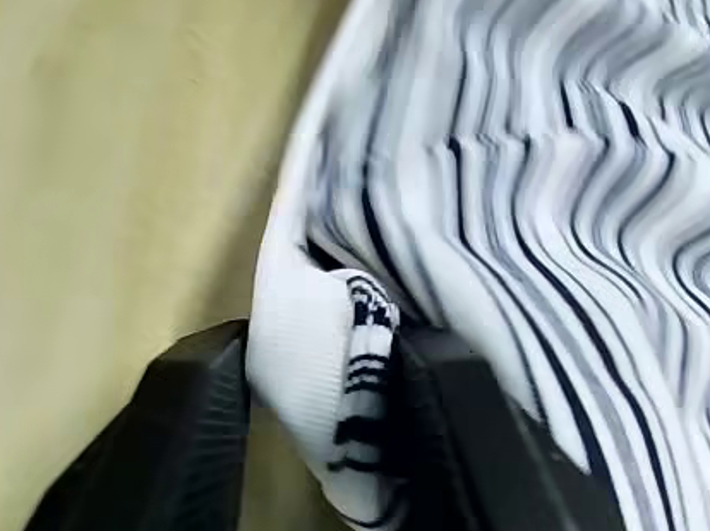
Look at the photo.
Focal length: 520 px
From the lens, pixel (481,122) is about fourteen centimetres away.
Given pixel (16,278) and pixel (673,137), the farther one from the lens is pixel (673,137).
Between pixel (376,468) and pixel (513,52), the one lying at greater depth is pixel (513,52).
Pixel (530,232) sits thirteen centimetres from the camera.
